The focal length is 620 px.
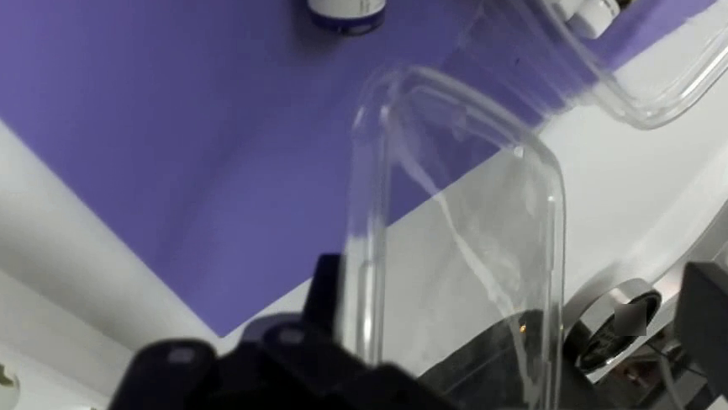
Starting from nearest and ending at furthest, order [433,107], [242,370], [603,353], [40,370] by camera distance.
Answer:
[242,370]
[40,370]
[433,107]
[603,353]

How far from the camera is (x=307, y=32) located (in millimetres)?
212

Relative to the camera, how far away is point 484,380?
43.8cm

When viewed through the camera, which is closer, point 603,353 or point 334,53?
point 334,53

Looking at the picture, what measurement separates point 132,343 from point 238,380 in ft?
0.54

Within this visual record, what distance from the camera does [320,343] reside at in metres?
0.12

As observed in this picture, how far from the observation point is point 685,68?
0.36 m

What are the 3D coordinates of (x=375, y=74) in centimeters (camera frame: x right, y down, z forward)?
(0.5, -5.0, 23.8)

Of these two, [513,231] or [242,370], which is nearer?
[242,370]

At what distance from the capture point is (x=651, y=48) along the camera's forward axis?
0.32 metres

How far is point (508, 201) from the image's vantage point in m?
0.34

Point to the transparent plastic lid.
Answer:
(462, 242)

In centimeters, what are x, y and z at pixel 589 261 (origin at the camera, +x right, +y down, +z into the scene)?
(16.9, 4.2, 45.2)

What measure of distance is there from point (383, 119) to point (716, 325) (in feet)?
0.49

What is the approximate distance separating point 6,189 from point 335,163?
0.377ft

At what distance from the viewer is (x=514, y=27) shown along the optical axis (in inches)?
10.27

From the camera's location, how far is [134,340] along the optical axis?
25.9 centimetres

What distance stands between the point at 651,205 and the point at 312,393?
419mm
